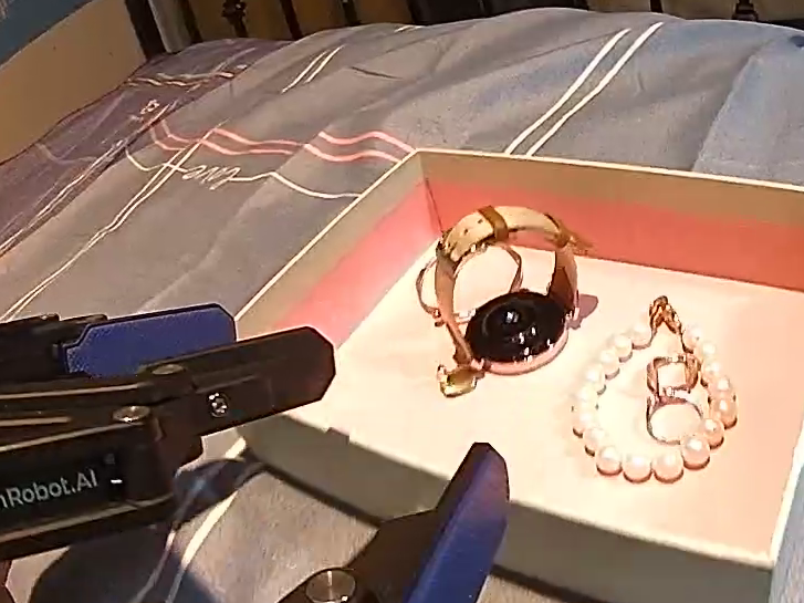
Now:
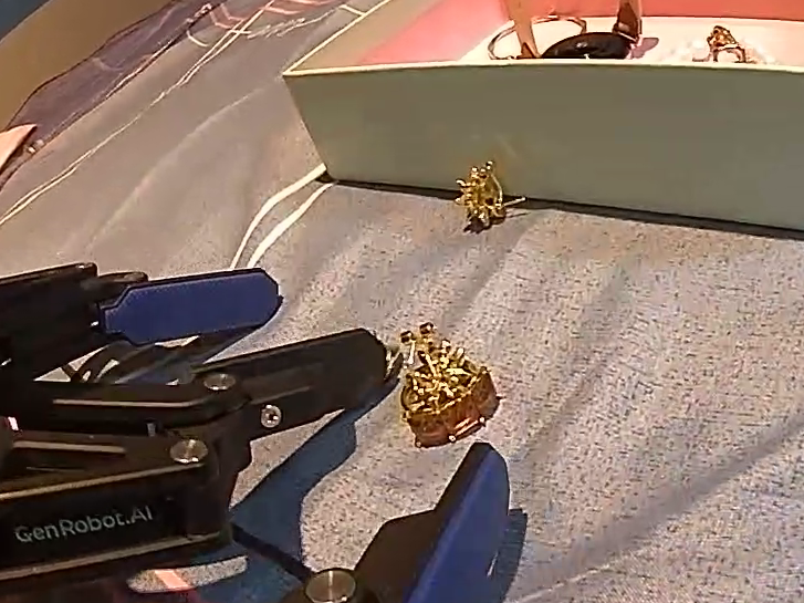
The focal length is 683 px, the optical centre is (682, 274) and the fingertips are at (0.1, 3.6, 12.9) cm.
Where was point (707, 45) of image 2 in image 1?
[648, 325]
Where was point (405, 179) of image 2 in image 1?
[329, 492]
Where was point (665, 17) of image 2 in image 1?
[606, 262]
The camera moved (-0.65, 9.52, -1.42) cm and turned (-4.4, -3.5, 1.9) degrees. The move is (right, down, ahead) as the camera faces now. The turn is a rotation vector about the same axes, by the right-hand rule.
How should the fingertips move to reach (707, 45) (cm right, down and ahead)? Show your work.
In image 1: (648, 325)
Lens distortion: small
Corrected for the turn = (648, 325) rotated by (4.4, 3.5, -1.9) degrees = (691, 273)
Disparity in y = 273 - 45 = 228 px
Pixels from centre = 273 - 274 = -1 px
Depth = (focal length * move down - pixels from centre * move ahead) / disparity = (683 * 9.52 - (-1) * (-1.42)) / 228 = (6502.16 - 1.42) / 228 = 6500.74 / 228 = 28.5 cm
Right of the camera ≈ 1.1 cm
Down from the camera ≈ -9.9 cm
Offset = (right, down, depth) - fingertips = (1.1, -9.9, 28.5) - (0.1, 3.6, 12.9) = (1.0, -13.5, 15.6) cm
Is that point where the fingertips would close? no
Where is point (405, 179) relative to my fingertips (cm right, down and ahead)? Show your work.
In image 1: (329, 492)
Lens distortion: too large to triangulate
Estimated depth ≈ 22.8 cm
Right of the camera ≈ -9.9 cm
Down from the camera ≈ -3.4 cm
Offset = (right, down, depth) - fingertips = (-9.9, -3.4, 22.8) - (0.1, 3.6, 12.9) = (-10.0, -7.0, 9.9) cm
Is that point where the fingertips would close? no
